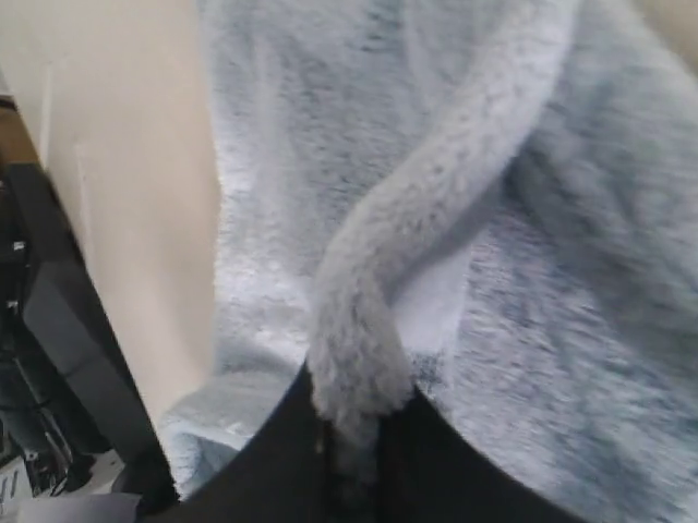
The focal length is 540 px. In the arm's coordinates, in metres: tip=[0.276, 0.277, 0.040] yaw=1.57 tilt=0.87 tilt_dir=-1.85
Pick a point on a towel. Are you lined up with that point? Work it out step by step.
Towel: pixel (537, 296)
Spot straight below the gripper: (436, 350)
Offset right in the image ~ 0.023 m
Offset up in the image ~ 0.019 m
Image right, in the arm's axes = (cos(yaw), sin(yaw)) = (cos(1.57), sin(1.57)) = (0.001, 1.000)
Image up, in the arm's axes = (-sin(yaw), cos(yaw)) = (-1.000, 0.001)
Move = offset right * image right + offset up * image up = 0.023 * (0.001, 1.000) + 0.019 * (-1.000, 0.001) = (-0.019, 0.023) m
Target = tip + move = (0.276, 0.277) + (-0.019, 0.023) = (0.257, 0.300) m
Distance to move = sqrt((-0.019)**2 + 0.023**2) = 0.030 m
Lined up (within 0.02 m)? 0.030 >= 0.02, so no
